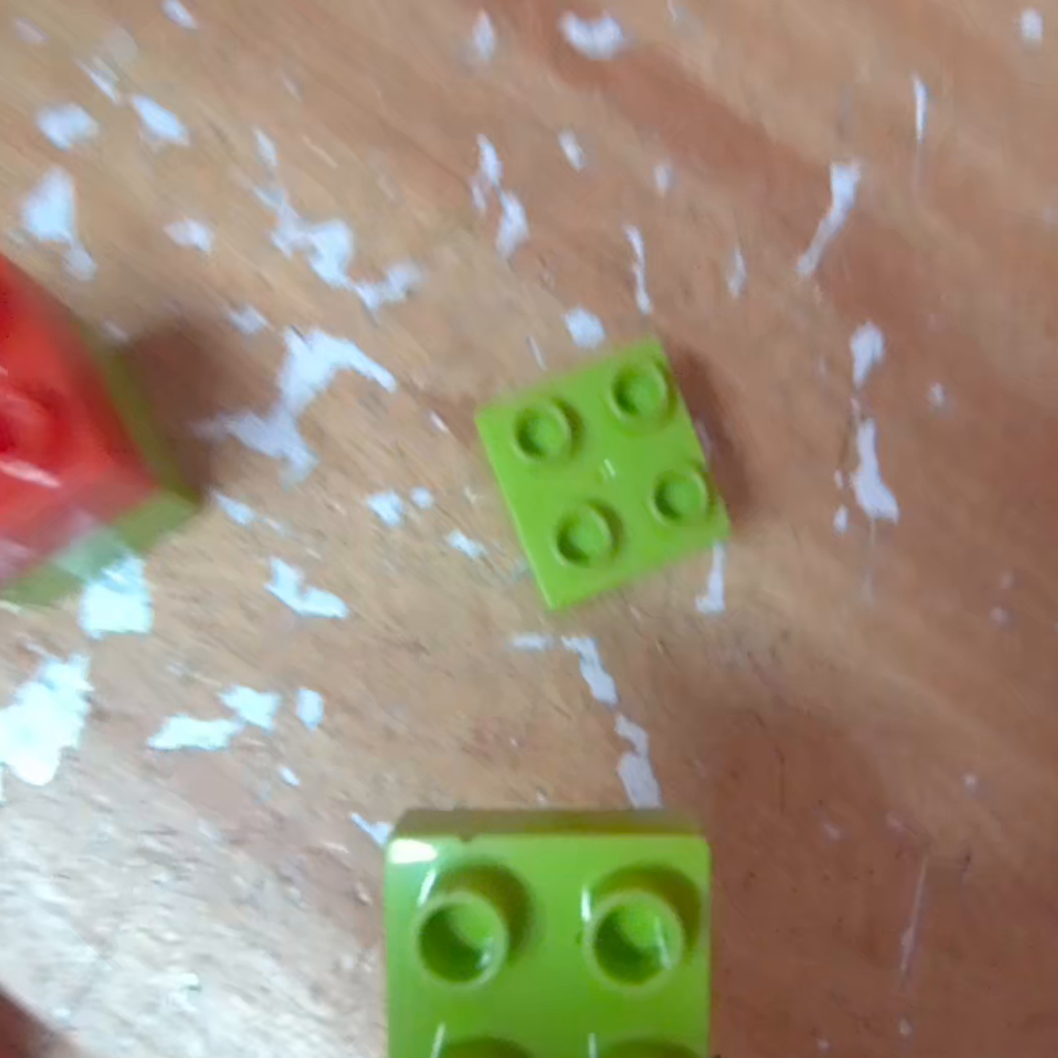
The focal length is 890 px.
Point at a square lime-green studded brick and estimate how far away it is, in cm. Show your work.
Location: (591, 445)
Opposite edges: (563, 375), (643, 574)
Size in the image = √((643 − 563)² + (574 − 375)²) = 214 px
Physical size ≈ 3.1 cm
Distance = focal length × physical size ÷ size in the image = 890 × 3.1 ÷ 214 = 12.9 cm
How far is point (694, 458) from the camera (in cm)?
14.0
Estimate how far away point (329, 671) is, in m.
0.153
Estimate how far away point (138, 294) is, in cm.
15.3
